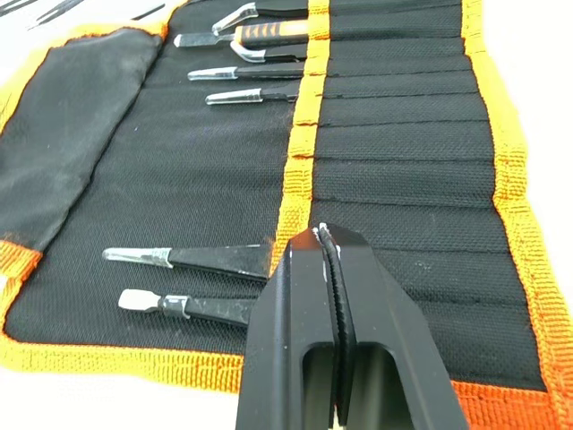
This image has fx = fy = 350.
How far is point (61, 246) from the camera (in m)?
0.129
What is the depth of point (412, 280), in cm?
10.0
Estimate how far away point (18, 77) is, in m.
0.163
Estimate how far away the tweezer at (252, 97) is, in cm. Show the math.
Actual size ≈ 4.2 cm
Edges: (207, 104), (298, 91)
Apparent size = sqrt((298 - 207)^2 + (104 - 91)^2) = 92 px
Depth = focal length * actual size / apparent size = 350 * 4.2 / 92 = 16.0 cm
